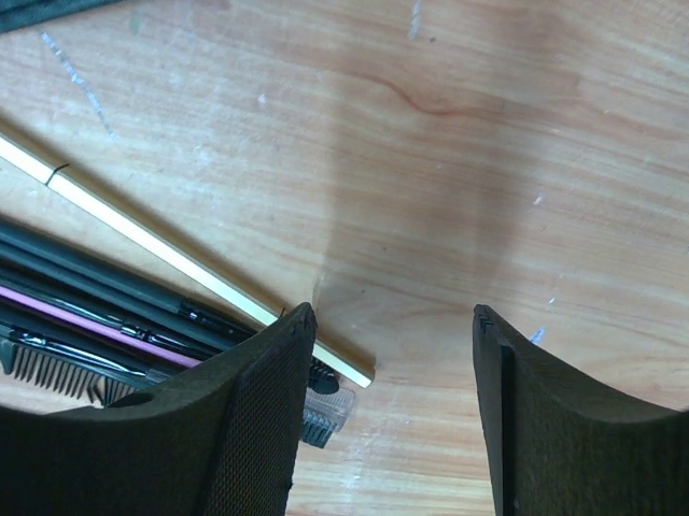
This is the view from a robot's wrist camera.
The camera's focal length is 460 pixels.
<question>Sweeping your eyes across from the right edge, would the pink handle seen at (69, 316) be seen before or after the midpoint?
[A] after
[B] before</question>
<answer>[A] after</answer>
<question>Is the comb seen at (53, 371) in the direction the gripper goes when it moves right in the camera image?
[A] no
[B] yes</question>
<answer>[A] no</answer>
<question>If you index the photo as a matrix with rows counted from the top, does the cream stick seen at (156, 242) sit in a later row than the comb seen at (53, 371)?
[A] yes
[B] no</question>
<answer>[B] no</answer>
